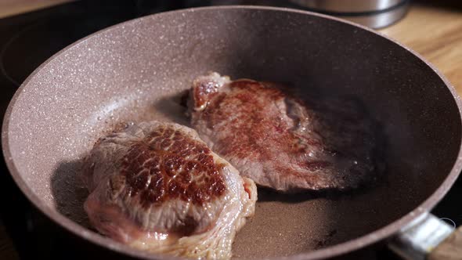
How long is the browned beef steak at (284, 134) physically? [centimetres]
13.0 centimetres
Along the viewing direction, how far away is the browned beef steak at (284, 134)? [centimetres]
45.5 centimetres
